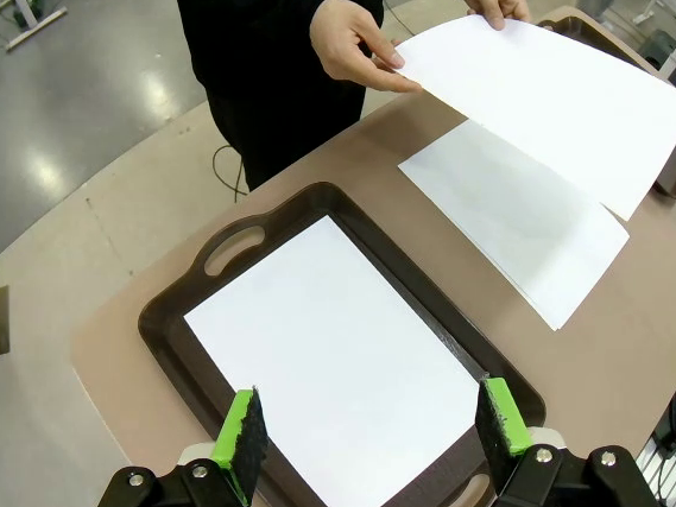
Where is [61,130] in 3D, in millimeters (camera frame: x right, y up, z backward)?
(-1308, 599, -1678)

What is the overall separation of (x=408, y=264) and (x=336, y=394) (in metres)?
0.166

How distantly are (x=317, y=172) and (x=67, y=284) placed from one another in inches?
52.17

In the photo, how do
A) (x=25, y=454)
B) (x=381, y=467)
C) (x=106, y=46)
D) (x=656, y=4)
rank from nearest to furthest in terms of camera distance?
(x=381, y=467) → (x=25, y=454) → (x=106, y=46) → (x=656, y=4)

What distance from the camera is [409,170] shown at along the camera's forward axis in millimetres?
562

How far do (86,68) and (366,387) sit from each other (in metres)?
2.258

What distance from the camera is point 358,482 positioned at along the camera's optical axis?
400 millimetres

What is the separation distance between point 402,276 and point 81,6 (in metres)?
2.921

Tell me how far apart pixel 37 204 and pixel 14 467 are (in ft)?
3.514

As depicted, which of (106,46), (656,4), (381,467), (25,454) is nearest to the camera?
(381,467)

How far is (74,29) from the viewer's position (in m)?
2.007

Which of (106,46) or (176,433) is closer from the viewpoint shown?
(176,433)

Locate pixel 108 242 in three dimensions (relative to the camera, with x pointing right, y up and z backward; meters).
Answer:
(-0.871, 0.050, -1.470)

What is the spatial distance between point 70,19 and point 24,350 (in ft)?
6.774

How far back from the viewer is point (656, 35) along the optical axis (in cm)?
163.9

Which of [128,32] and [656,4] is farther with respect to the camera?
[656,4]

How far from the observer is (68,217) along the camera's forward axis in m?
1.507

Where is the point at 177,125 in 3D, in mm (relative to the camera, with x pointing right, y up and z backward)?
(-681, 549, -1682)

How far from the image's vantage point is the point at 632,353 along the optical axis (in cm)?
46.7

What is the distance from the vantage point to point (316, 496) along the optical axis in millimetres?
393

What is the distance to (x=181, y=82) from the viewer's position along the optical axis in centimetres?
178.4

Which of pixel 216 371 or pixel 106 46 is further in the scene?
pixel 106 46

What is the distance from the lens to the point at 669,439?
53.6 centimetres
